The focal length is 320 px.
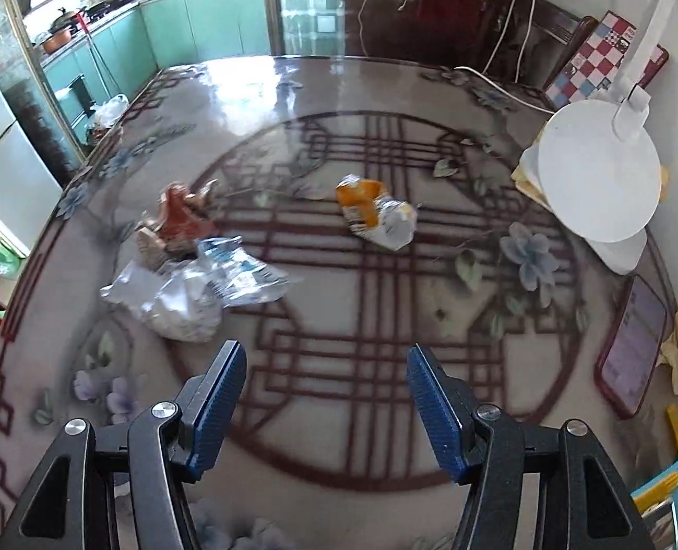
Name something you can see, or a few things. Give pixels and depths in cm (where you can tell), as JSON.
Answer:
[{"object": "red case", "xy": [635, 345]}, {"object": "red-brown wrapper", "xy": [176, 220], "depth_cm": 24.9}, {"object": "patterned table", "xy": [374, 329], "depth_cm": 25.3}]

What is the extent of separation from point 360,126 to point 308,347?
0.29 m

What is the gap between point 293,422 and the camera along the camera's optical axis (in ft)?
0.71

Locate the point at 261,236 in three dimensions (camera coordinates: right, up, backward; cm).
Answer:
(-7.3, 3.6, -29.6)

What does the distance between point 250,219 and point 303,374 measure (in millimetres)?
161

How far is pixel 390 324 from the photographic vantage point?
10.05 inches

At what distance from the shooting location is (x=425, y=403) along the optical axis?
0.315 ft

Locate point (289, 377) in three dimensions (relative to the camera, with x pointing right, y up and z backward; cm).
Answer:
(-3.6, -7.8, -23.3)

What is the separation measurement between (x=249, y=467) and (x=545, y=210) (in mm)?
400

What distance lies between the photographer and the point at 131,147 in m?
0.38

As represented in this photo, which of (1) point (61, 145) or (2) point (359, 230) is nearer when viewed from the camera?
(2) point (359, 230)

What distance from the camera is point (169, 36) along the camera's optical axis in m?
1.85

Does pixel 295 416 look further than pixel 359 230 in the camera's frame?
No

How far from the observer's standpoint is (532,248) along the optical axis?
296mm

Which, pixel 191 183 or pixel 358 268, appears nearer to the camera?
pixel 358 268

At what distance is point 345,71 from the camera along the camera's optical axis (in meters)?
0.47

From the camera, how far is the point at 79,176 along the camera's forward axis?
35.2cm

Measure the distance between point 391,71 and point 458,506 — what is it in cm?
60.8
